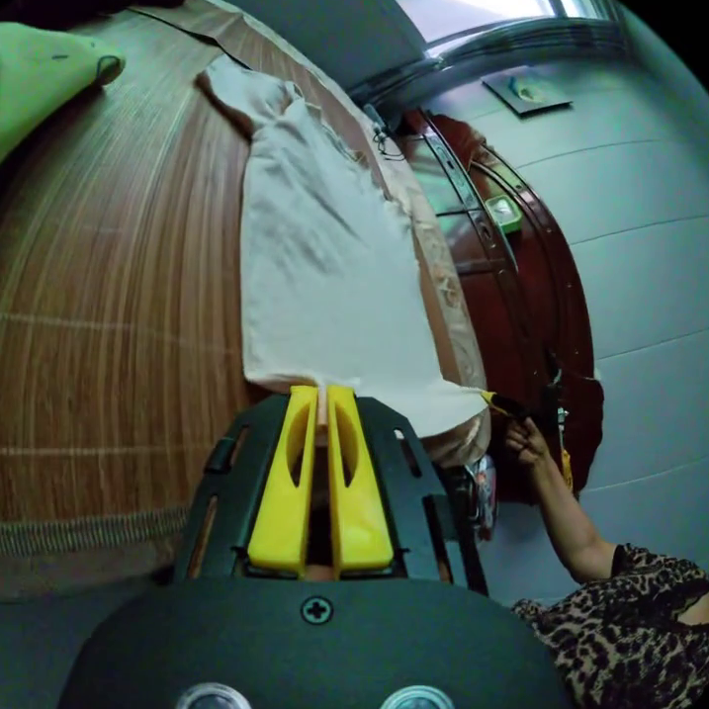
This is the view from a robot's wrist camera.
The surface at (545, 281) sits 2.31 meters from the camera.
The surface at (506, 232) has a depth from the camera of 2.49 meters.
The surface at (504, 189) appears at a camera distance of 2.48 meters.
Judging by eye, the surface at (504, 177) is 2.48 meters from the camera.
In camera coordinates, the surface at (554, 324) has a depth of 2.28 meters.
The 3D distance between the surface at (504, 189) and the surface at (545, 281) comes to 1.06 meters.
